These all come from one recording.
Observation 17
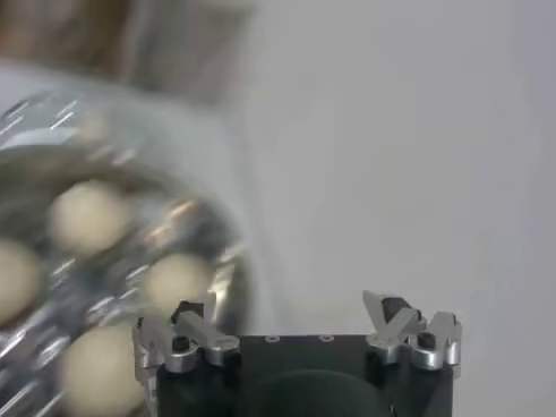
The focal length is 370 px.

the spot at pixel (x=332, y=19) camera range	0.625 meters
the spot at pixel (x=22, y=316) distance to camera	0.329 meters
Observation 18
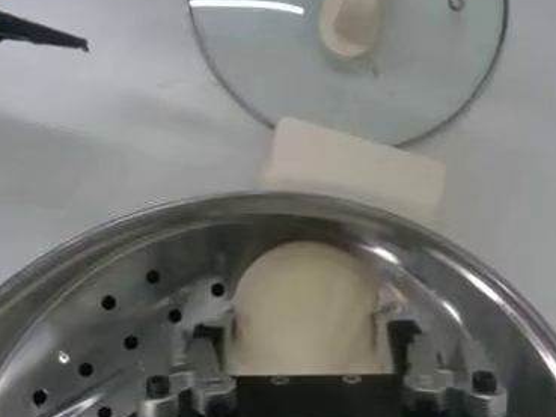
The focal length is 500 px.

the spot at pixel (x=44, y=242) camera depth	0.390 meters
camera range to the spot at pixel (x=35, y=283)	0.241 meters
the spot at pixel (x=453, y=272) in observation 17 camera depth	0.390 meters
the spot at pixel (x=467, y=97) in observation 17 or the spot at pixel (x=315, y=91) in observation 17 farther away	The spot at pixel (x=315, y=91) in observation 17
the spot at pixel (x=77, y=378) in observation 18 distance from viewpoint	0.263 meters
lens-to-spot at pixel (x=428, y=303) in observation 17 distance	0.409 meters
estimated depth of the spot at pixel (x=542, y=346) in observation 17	0.312 meters
